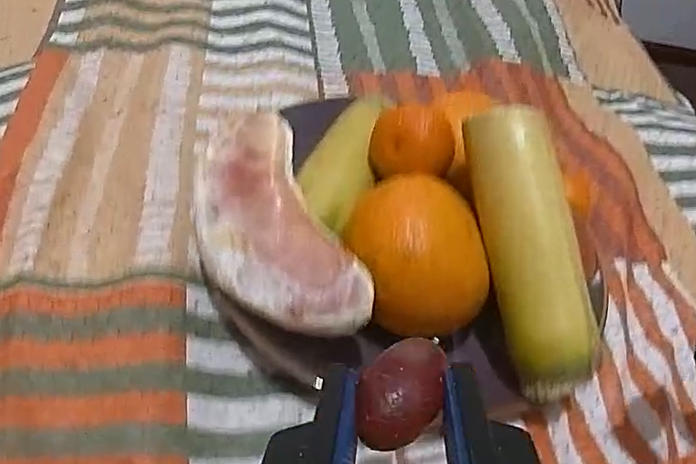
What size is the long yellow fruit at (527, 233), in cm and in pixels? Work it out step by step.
Real size ≈ 11.1 cm
Endpoints: (497, 107), (567, 393)
Size in the image = sqrt((567 - 497)^2 + (393 - 107)^2) = 294 px
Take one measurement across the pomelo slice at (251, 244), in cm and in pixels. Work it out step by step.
Real size ≈ 4.3 cm
Endpoints: (205, 270), (309, 214)
Size in the image = sqrt((309 - 205)^2 + (270 - 214)^2) = 118 px
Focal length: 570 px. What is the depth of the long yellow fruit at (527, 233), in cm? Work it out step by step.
Depth = focal length * real size / size in the image = 570 * 11.1 / 294 = 21.5 cm
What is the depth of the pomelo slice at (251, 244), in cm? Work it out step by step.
Depth = focal length * real size / size in the image = 570 * 4.3 / 118 = 20.8 cm
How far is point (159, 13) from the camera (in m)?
0.35
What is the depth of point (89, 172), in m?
0.25
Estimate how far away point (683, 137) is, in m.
0.39
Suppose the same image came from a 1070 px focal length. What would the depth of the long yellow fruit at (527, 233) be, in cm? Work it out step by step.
Depth = focal length * real size / size in the image = 1070 * 11.1 / 294 = 40.4 cm
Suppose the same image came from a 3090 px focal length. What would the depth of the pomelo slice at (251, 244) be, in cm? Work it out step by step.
Depth = focal length * real size / size in the image = 3090 * 4.3 / 118 = 112.6 cm
